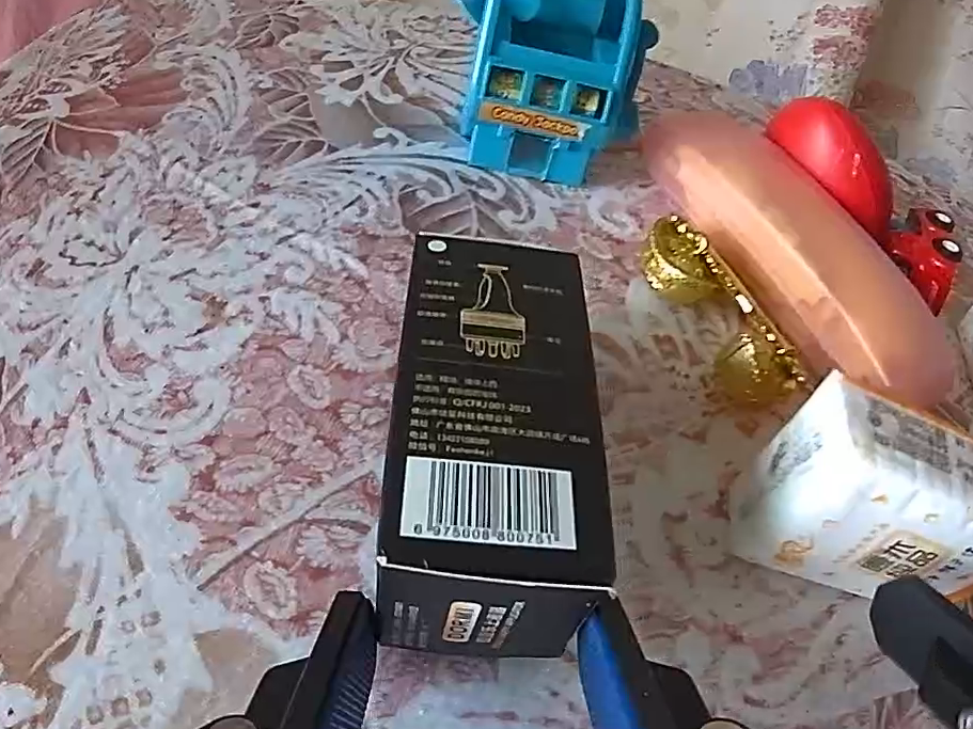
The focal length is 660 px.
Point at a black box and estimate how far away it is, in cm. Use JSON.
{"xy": [492, 529], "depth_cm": 10.2}
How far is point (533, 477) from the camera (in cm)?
10.8
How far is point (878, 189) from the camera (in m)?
0.20
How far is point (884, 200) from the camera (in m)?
0.21
